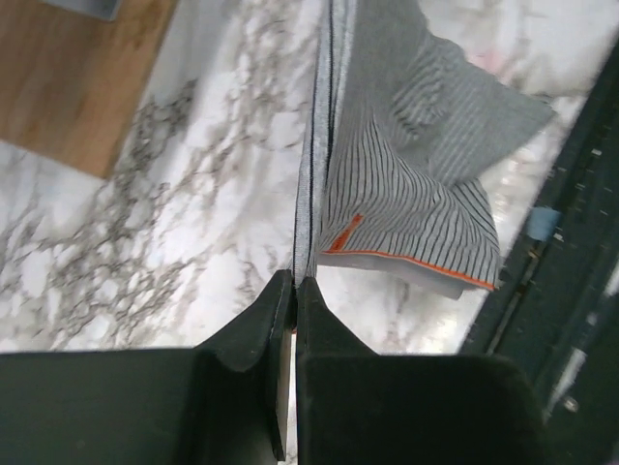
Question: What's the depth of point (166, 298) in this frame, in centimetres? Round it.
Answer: Point (166, 298) sits about 41cm away.

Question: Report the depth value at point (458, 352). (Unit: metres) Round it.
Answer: Around 0.37m.

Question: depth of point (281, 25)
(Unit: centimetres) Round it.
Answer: I'd say 41cm.

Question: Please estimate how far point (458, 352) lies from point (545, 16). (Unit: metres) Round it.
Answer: Straight line: 0.34m.

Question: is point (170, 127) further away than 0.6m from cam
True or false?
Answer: False.

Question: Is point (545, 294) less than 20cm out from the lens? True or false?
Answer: False.

